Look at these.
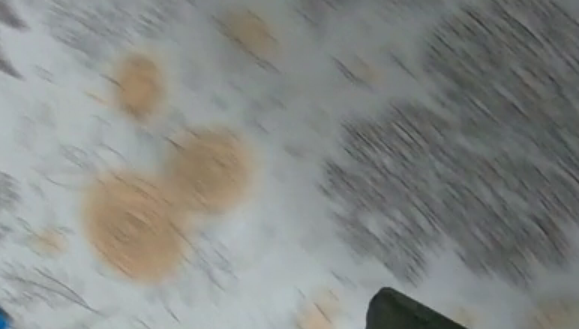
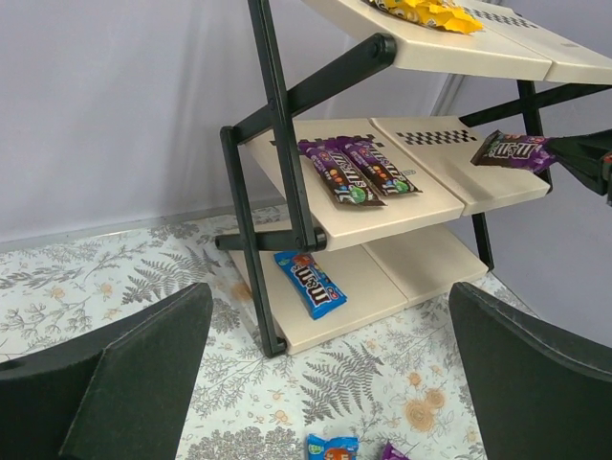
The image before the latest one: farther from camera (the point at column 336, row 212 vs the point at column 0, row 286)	the point at column 0, row 286
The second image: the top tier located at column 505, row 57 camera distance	0.378 m
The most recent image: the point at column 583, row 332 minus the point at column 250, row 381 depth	0.227 m
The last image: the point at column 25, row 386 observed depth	0.063 m
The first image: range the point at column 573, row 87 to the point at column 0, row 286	0.234 m
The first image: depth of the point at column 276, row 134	0.219 m
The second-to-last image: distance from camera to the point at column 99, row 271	0.256 m
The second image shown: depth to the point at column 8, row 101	0.516 m
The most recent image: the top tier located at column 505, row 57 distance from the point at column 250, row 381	0.476 m
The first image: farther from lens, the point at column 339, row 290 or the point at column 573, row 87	the point at column 339, row 290
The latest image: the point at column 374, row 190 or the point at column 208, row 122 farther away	the point at column 208, row 122
